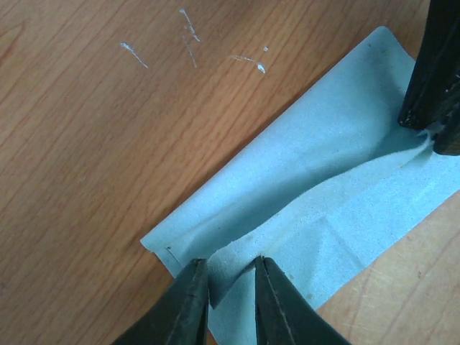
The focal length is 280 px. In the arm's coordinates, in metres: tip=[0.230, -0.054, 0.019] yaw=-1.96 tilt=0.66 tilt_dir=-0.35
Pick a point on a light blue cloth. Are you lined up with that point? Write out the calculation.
Light blue cloth: pixel (334, 182)
Where the gripper would land if it went straight down: (231, 276)
Error right in the image ≈ 0.039 m
Error up in the image ≈ 0.033 m
Image right, in the arm's axes = (cos(yaw), sin(yaw)) = (cos(-1.96), sin(-1.96)) = (-0.379, -0.925)
Image up, in the arm's axes = (-sin(yaw), cos(yaw)) = (0.925, -0.379)
Move = error right · image right + error up · image up = 0.039 · (-0.379, -0.925) + 0.033 · (0.925, -0.379) = (0.016, -0.049) m
New position = tip + move = (0.230, -0.054) + (0.016, -0.049) = (0.246, -0.103) m
Length of the move = √(0.016² + (-0.049)²) = 0.052 m
Lined up (within 0.02 m)? 0.052 ≥ 0.02, so no
